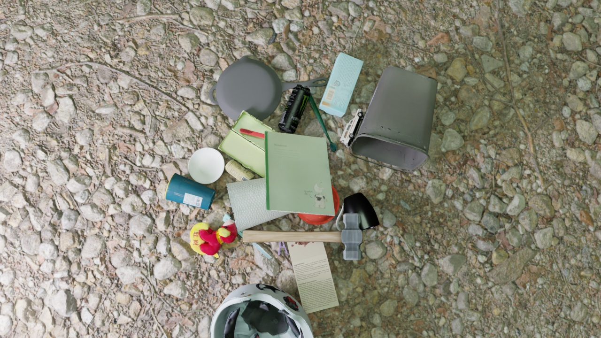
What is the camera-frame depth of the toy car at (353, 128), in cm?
124.5
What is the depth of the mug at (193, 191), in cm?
118.9
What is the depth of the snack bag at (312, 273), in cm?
116.7
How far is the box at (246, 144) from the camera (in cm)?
122.5
